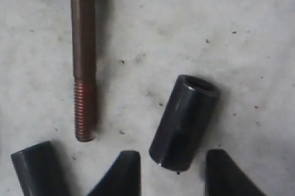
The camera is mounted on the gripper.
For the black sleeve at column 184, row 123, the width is 1.7 cm.
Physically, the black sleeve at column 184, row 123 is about 3.7 cm in length.
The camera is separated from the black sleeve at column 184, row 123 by 13.3 cm.
